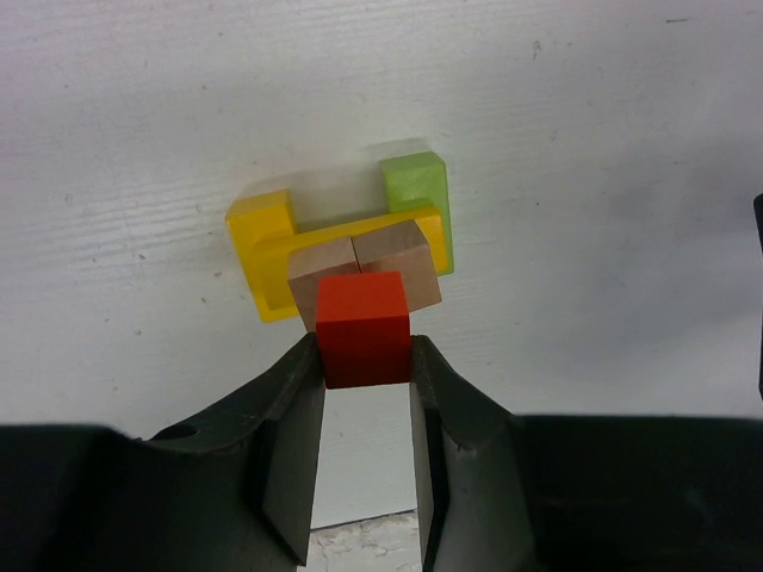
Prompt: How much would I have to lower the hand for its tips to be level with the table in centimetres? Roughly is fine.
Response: 9 cm

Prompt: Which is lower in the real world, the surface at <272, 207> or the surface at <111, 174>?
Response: The surface at <111, 174>

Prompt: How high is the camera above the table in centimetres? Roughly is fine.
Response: 21 cm

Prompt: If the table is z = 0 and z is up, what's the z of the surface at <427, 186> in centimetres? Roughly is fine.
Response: 3 cm

